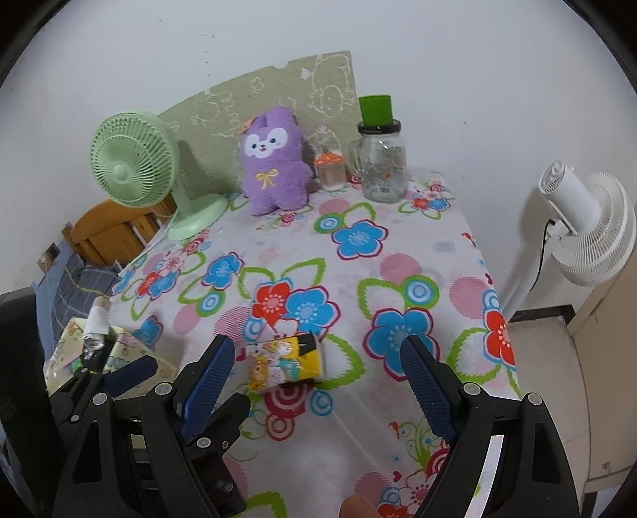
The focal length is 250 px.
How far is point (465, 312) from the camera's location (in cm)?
23.4

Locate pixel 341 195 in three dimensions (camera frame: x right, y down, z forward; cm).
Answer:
(4.9, -14.8, 45.5)

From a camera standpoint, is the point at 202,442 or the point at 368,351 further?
the point at 368,351

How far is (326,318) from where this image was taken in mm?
274

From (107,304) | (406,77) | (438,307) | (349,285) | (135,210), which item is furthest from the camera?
(135,210)

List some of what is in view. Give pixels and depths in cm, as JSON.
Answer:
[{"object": "pale yellow fabric storage box", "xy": [127, 353], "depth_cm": 18.9}, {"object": "purple plush toy", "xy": [275, 163], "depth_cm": 41.0}]

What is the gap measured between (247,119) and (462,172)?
1.642ft

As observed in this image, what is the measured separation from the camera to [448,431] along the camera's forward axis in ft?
0.20

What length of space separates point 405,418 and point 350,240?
253mm

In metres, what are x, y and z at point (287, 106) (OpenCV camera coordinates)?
(-0.060, -0.348, 0.426)

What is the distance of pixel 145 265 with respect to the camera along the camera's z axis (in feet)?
1.50

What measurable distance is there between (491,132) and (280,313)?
1.846ft

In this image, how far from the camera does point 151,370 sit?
0.16m

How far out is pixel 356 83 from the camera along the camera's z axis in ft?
1.22

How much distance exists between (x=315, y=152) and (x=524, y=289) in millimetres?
642

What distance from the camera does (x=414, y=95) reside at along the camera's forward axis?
36.5 cm

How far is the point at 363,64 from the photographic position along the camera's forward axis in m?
0.34

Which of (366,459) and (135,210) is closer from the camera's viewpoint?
(366,459)
